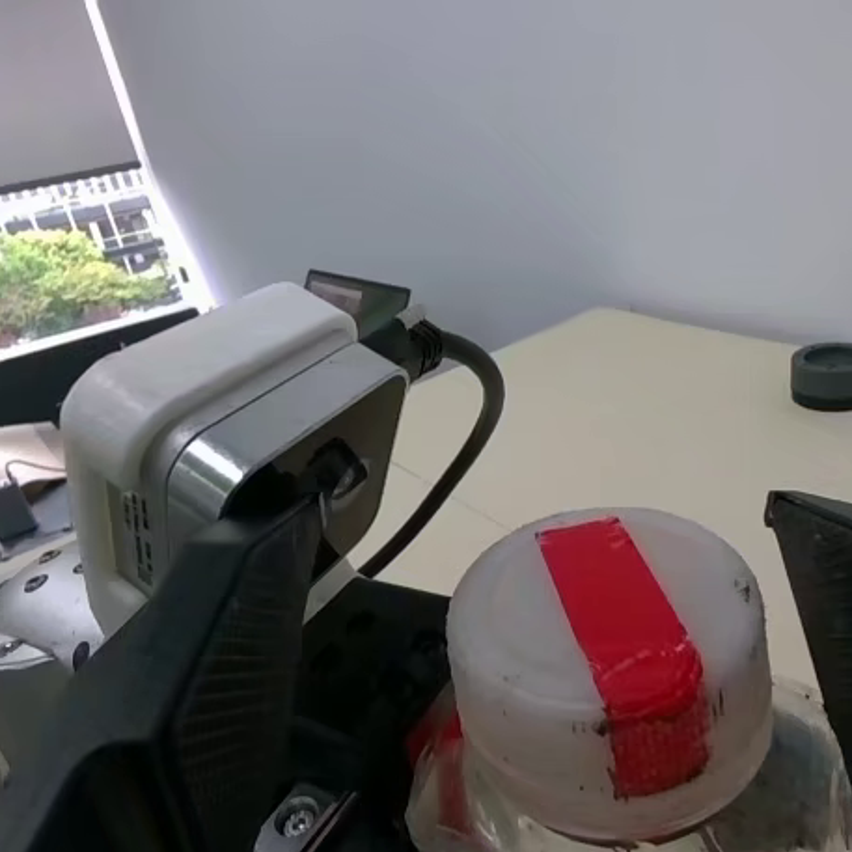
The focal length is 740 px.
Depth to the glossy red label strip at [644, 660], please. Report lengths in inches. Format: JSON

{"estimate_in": 2.8}

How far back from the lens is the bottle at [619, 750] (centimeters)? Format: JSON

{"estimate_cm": 6.9}

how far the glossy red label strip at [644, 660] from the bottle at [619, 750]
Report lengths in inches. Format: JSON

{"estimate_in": 0.3}

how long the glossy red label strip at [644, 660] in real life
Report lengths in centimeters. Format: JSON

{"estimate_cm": 3.0}

